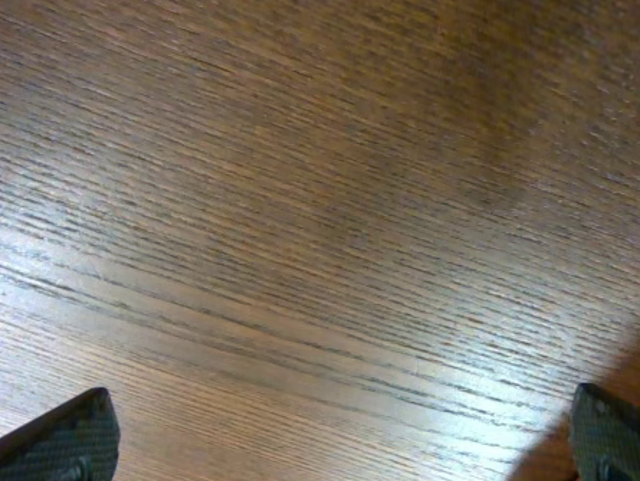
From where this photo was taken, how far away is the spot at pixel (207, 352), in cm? 14.5
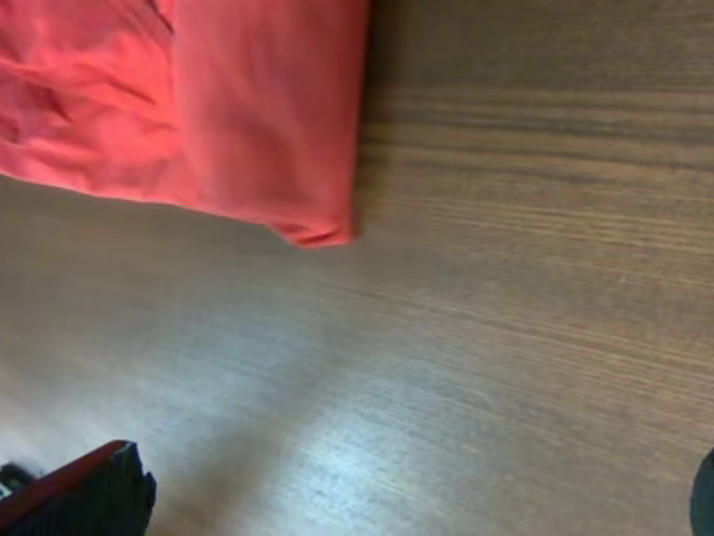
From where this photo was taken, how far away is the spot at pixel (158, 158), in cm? 37.7
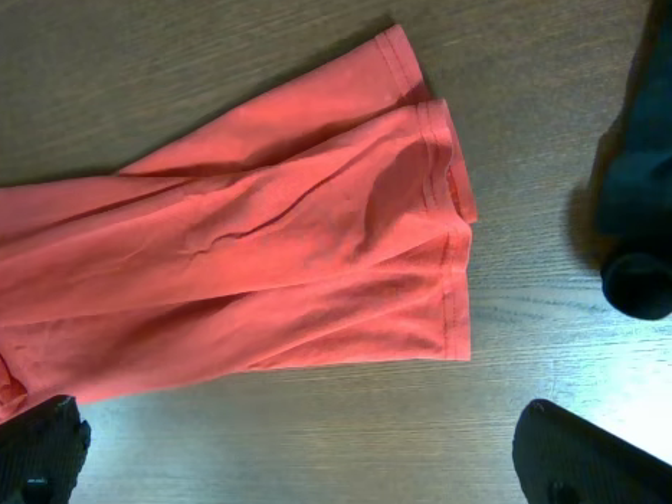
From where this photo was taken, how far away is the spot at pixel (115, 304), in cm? 32.2
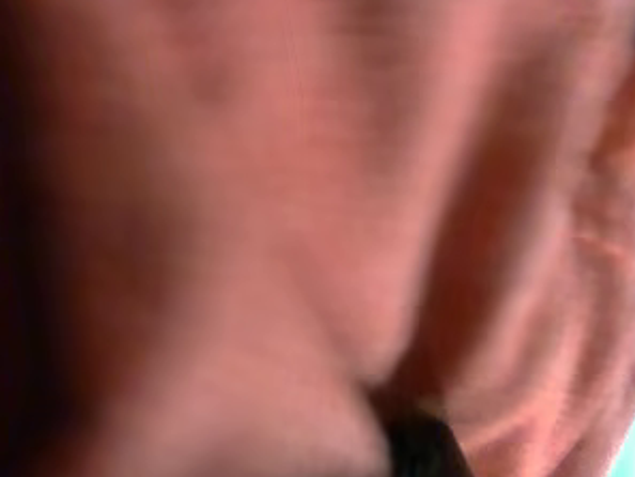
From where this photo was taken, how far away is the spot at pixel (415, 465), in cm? 7.8
